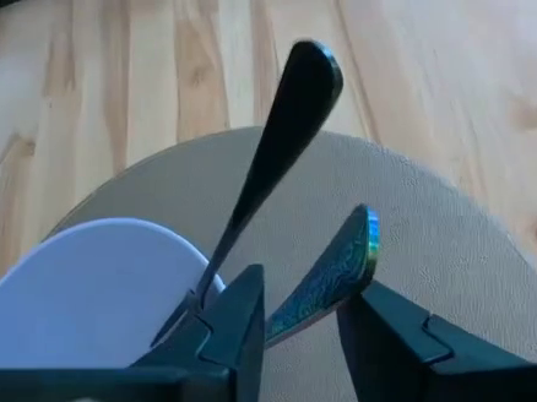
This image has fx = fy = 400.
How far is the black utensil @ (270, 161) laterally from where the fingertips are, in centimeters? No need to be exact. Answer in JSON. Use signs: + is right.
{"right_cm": -1}
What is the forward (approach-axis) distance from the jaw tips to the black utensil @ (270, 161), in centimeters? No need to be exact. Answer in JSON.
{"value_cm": 2}
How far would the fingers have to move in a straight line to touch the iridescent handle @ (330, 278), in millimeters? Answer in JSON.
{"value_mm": 23}
